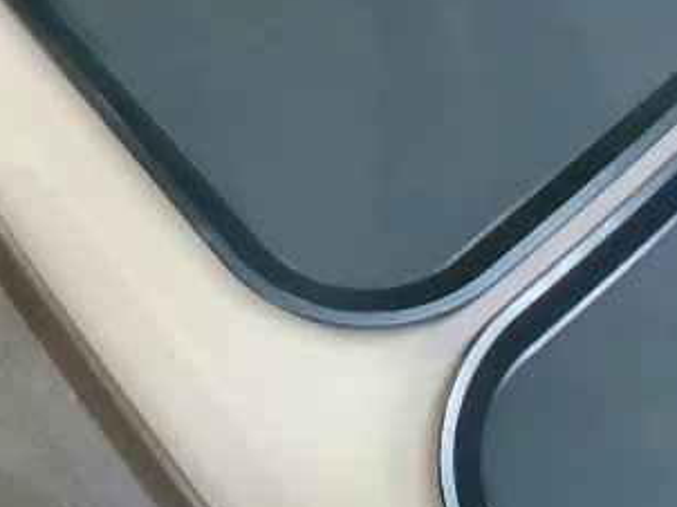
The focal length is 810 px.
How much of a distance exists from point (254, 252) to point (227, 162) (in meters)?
0.032

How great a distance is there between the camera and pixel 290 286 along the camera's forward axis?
25.6cm

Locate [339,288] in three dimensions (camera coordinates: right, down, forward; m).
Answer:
(0.000, 0.011, 0.255)

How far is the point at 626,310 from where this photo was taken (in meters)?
0.251

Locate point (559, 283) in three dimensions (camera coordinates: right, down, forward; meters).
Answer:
(0.071, 0.009, 0.254)

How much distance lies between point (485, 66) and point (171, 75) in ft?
0.353

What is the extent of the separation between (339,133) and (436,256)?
5.2 cm

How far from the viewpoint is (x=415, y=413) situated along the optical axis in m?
0.246

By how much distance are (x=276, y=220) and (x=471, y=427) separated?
0.089 m

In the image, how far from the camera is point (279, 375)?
25.0 cm

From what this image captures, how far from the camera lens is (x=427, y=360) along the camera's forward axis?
0.819 ft

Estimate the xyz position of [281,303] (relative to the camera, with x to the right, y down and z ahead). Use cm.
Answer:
(-1.8, 1.6, 25.1)

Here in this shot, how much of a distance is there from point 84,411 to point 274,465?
64mm

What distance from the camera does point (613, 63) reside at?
0.271m

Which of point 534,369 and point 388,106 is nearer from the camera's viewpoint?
point 534,369

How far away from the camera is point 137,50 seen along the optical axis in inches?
10.93

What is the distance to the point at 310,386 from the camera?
0.817ft

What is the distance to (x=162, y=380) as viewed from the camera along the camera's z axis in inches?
9.87

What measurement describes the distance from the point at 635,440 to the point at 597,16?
5.78 inches

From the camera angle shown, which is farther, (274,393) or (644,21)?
(644,21)
